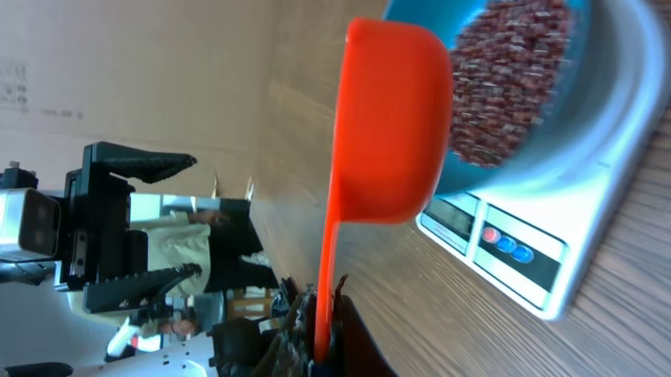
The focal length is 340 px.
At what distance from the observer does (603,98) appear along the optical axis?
179 millimetres

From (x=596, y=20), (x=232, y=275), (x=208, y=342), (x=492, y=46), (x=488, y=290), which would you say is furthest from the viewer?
(x=232, y=275)

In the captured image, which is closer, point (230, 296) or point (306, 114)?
point (306, 114)

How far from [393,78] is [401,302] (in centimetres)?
34.8

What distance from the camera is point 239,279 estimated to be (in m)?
2.108

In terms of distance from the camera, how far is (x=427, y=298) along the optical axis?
0.355m

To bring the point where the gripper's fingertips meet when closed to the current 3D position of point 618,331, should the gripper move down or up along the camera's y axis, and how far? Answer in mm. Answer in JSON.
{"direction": "down", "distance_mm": 54}

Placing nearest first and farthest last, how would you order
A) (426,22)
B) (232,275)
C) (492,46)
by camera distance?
(492,46)
(426,22)
(232,275)

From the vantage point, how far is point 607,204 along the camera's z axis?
7.92 inches

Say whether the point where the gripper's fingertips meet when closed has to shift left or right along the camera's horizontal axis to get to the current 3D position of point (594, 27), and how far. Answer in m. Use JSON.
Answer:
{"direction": "right", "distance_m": 0.112}

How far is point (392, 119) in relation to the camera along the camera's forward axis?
9.0 cm

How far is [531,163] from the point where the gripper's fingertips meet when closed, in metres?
0.178

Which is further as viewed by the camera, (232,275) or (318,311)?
(232,275)

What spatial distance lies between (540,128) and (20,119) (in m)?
1.020

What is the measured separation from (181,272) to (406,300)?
0.791ft

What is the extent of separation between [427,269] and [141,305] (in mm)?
271

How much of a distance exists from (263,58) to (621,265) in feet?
2.936

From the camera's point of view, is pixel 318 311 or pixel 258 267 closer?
pixel 318 311

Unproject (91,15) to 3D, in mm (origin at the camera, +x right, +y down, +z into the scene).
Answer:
(-531, -379, 743)

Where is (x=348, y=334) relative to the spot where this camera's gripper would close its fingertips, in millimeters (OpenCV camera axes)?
(3, -5, -26)

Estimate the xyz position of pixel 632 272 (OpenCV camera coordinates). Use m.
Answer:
(0.180, 0.052, 0.202)

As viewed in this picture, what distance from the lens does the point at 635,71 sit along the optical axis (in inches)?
7.07

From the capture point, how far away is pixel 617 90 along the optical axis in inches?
7.09

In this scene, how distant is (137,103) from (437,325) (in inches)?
33.69

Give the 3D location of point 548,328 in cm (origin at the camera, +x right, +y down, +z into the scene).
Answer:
(15.6, 10.2, 24.3)

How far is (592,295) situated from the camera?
21.9 cm

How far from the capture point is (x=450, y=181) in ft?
0.791
